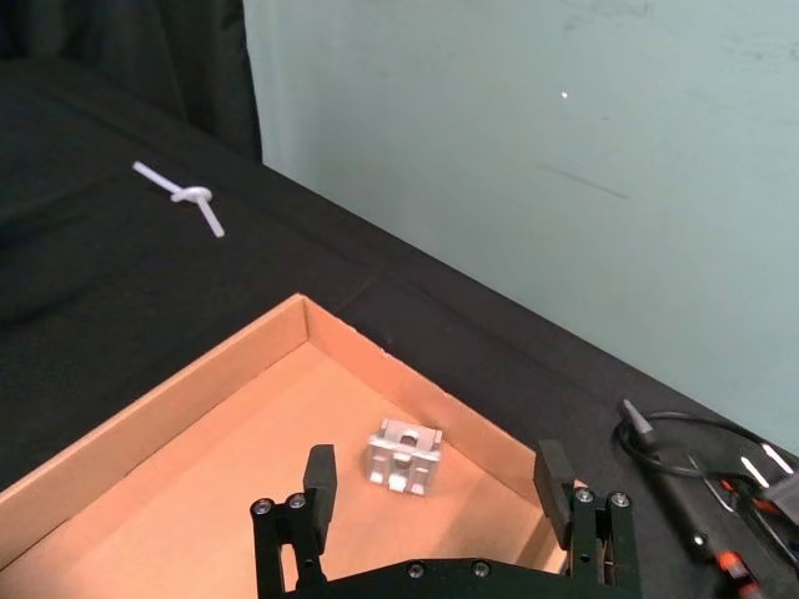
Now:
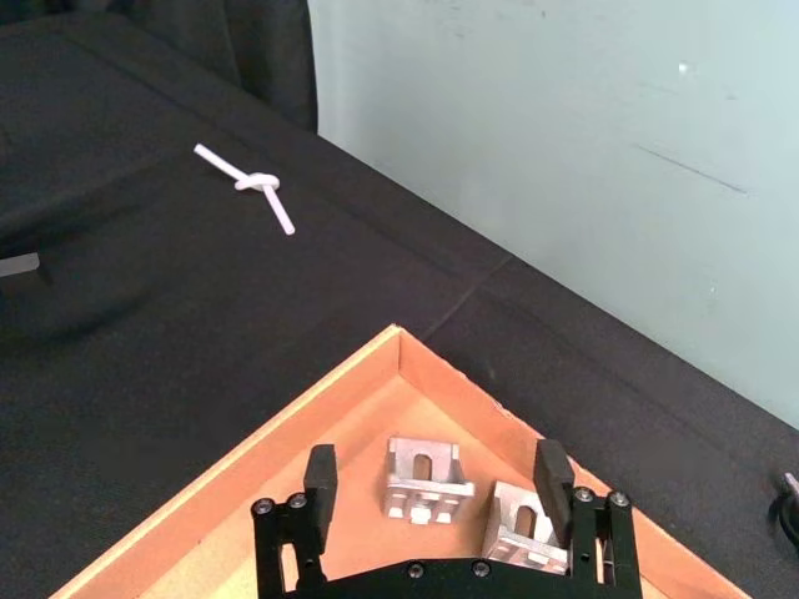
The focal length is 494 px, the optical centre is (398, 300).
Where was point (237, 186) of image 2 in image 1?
[173, 198]
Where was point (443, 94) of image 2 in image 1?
[373, 126]
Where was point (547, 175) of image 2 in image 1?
[468, 194]
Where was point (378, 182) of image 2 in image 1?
[301, 193]
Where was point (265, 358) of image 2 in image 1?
[191, 334]
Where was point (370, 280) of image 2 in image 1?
[288, 270]
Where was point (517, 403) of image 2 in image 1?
[409, 361]
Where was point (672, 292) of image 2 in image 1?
[584, 293]
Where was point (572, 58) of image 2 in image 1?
[477, 90]
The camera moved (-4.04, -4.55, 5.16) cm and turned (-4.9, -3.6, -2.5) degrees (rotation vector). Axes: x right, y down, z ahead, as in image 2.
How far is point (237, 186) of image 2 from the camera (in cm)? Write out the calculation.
Match in image 1: (173, 198)
Lens distortion: small
Corrected for the turn = (173, 198) rotated by (4.9, 3.6, 2.5) degrees = (210, 147)
Parallax in y = 147 - 186 = -39 px
Pixels from centre = 147 - 300 = -153 px
Depth = (focal length · move down - pixels from centre · move ahead) / parallax = (494 · (-4.55) - (-153) · 5.16) / (-39) = (-2247.7 - (-789.48)) / (-39) = -1458.22 / (-39) = 37.4 cm
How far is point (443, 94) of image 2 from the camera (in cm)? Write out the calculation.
Match in image 1: (373, 126)
Lens distortion: small
Corrected for the turn = (373, 126) rotated by (4.9, 3.6, 2.5) degrees = (413, 77)
Parallax in x = 413 - 443 = -30 px
Pixels from centre = 413 - 398 = 15 px
Depth = (focal length · move right - pixels from centre · move ahead) / parallax = (494 · (-4.04) - 15 · 5.16) / (-30) = (-1995.76 - 77.4) / (-30) = -2073.16 / (-30) = 69.1 cm
